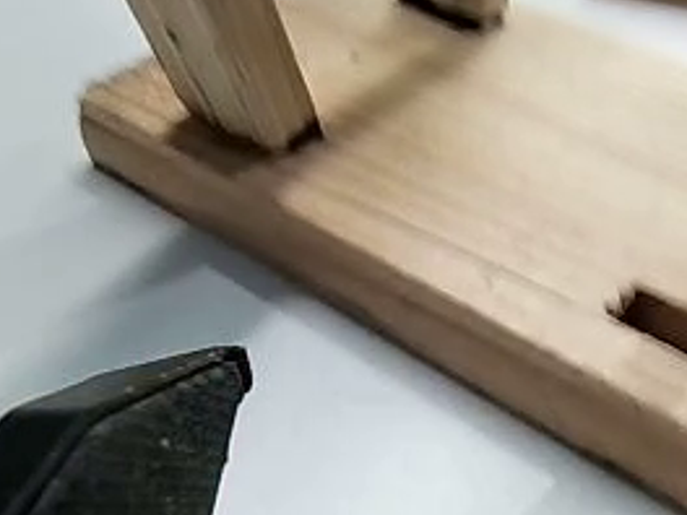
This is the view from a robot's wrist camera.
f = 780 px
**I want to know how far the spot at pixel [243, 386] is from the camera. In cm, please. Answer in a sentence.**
The spot at pixel [243, 386] lies at roughly 10.3 cm from the camera.

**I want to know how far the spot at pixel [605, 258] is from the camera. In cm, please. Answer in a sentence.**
The spot at pixel [605, 258] lies at roughly 18.4 cm from the camera.

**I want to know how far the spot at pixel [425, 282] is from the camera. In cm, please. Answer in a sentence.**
The spot at pixel [425, 282] lies at roughly 18.1 cm from the camera.

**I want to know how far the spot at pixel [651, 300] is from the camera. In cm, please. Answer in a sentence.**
The spot at pixel [651, 300] lies at roughly 17.6 cm from the camera.

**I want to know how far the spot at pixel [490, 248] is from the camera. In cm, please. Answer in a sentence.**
The spot at pixel [490, 248] lies at roughly 18.9 cm from the camera.

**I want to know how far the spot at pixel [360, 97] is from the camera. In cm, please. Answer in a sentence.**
The spot at pixel [360, 97] lies at roughly 23.9 cm from the camera.

